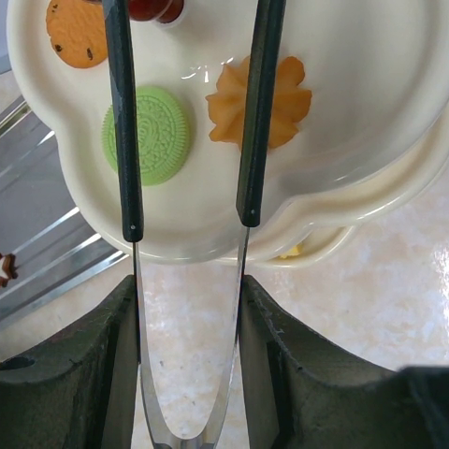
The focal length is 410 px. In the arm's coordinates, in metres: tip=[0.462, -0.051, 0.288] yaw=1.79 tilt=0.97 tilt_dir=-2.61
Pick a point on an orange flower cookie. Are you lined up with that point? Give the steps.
Orange flower cookie: pixel (289, 105)
Where the gripper would land if it went straight down: (306, 258)
Offset right in the image ≈ 0.031 m, ignoring height (the point only appears left of the landing spot because of the viewpoint)
Offset up in the image ≈ 0.068 m
Image right, in the arm's axes = (cos(yaw), sin(yaw)) = (cos(1.79), sin(1.79)) = (-0.217, 0.976)
Image up, in the arm's axes = (-sin(yaw), cos(yaw)) = (-0.976, -0.217)
Move = offset right * image right + offset up * image up = 0.031 * (-0.217, 0.976) + 0.068 * (-0.976, -0.217) = (-0.073, 0.015) m
Goal = tip + move = (0.462, -0.051) + (-0.073, 0.015) = (0.389, -0.036) m
Length of the move = sqrt((-0.073)^2 + 0.015^2) = 0.075 m
Lined up (within 0.02 m)? 0.075 >= 0.02, so no
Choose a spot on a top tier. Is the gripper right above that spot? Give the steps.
Top tier: pixel (368, 76)
Where the gripper would land if it went straight down: (306, 258)
Offset right in the image ≈ 0.060 m
Offset up in the image ≈ 0.076 m
Image right, in the arm's axes = (cos(yaw), sin(yaw)) = (cos(1.79), sin(1.79)) = (-0.217, 0.976)
Image up, in the arm's axes = (-sin(yaw), cos(yaw)) = (-0.976, -0.217)
Move = offset right * image right + offset up * image up = 0.060 * (-0.217, 0.976) + 0.076 * (-0.976, -0.217) = (-0.087, 0.042) m
Goal = tip + move = (0.462, -0.051) + (-0.087, 0.042) = (0.375, -0.009) m
Length of the move = sqrt((-0.087)^2 + 0.042^2) = 0.097 m
Lined up (within 0.02 m)? 0.097 >= 0.02, so no
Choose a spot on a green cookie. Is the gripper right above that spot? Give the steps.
Green cookie: pixel (159, 135)
Where the gripper would land if it went straight down: (306, 258)
Offset right in the image ≈ -0.027 m
Offset up in the image ≈ 0.062 m
Image right, in the arm's axes = (cos(yaw), sin(yaw)) = (cos(1.79), sin(1.79)) = (-0.217, 0.976)
Image up, in the arm's axes = (-sin(yaw), cos(yaw)) = (-0.976, -0.217)
Move = offset right * image right + offset up * image up = -0.027 * (-0.217, 0.976) + 0.062 * (-0.976, -0.217) = (-0.055, -0.040) m
Goal = tip + move = (0.462, -0.051) + (-0.055, -0.040) = (0.407, -0.091) m
Length of the move = sqrt((-0.055)^2 + (-0.040)^2) = 0.068 m
Lined up (within 0.02 m)? 0.068 >= 0.02, so no
